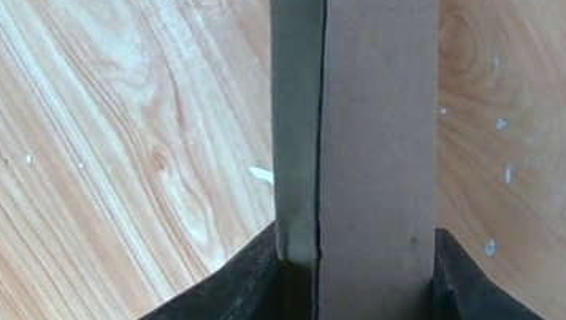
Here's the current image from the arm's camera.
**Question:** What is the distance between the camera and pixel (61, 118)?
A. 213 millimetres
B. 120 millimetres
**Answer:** A

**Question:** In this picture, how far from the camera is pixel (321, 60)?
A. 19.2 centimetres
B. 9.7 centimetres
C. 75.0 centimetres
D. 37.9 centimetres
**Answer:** B

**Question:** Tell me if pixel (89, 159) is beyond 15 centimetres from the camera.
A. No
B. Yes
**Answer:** B

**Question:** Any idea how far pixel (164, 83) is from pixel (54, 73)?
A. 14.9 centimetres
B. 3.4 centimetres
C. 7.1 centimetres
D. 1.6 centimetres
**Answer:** B

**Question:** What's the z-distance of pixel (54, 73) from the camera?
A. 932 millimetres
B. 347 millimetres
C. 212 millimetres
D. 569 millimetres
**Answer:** C

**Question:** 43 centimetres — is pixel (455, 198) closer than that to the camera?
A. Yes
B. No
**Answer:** A

